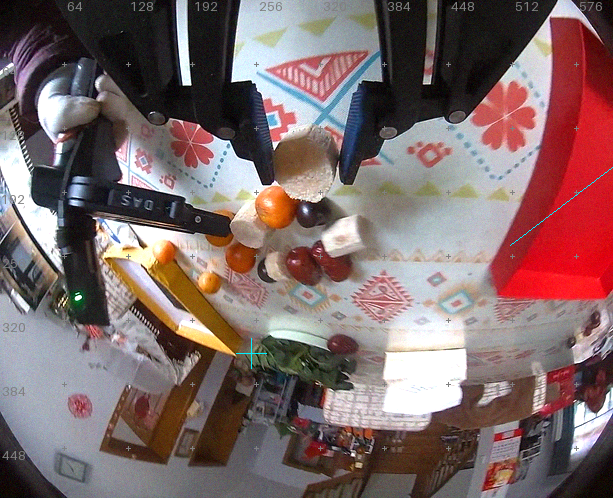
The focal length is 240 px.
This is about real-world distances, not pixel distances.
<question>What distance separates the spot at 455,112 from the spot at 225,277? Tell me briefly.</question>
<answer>32.8 centimeters</answer>
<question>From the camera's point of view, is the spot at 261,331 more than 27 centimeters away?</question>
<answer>Yes</answer>
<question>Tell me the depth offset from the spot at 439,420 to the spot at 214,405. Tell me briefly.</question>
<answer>The spot at 214,405 is 191.6 centimeters farther back.</answer>
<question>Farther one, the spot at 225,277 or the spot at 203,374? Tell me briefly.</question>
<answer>the spot at 203,374</answer>
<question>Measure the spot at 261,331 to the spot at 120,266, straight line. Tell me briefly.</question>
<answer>Close to 36.5 centimeters.</answer>
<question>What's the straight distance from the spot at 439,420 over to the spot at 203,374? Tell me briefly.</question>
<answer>Looks like 265.9 centimeters.</answer>
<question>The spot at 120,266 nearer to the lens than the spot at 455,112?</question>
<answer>No</answer>
